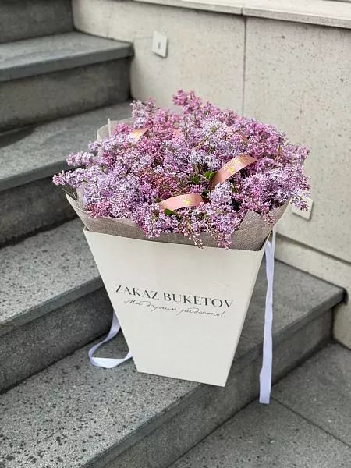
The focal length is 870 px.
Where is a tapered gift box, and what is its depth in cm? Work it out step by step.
Position in the image: (179, 293)
Opposite edges: (68, 198), (239, 334)
Span in the image = √((239 - 68)² + (334 - 198)²) = 218 px
Actual span ≈ 50.5 cm
Depth = focal length · actual span / span in the image = 870 · 50.5 / 218 = 201.5 cm
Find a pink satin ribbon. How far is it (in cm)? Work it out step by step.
Position in the image: (232, 168)
Opposite edges: (210, 183), (251, 156)
Span in the image = √((251 - 210)² + (183 - 156)²) = 49 px
Actual span ≈ 10.8 cm
Depth = focal length · actual span / span in the image = 870 · 10.8 / 49 = 191.8 cm
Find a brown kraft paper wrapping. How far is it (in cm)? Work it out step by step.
Position in the image: (239, 237)
Opposite edges: (83, 223), (269, 232)
Span in the image = √((269 - 83)² + (232 - 223)²) = 186 px
Actual span ≈ 40.1 cm
Depth = focal length · actual span / span in the image = 870 · 40.1 / 186 = 187.6 cm
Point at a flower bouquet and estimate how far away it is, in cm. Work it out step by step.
Position in the image: (182, 227)
Opposite edges: (171, 374), (192, 93)
Span in the image = √((192 - 171)² + (374 - 93)²) = 282 px
Actual span ≈ 63.1 cm
Depth = focal length · actual span / span in the image = 870 · 63.1 / 282 = 194.7 cm
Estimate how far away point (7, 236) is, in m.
2.483
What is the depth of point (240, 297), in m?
1.982
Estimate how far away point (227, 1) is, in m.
2.521
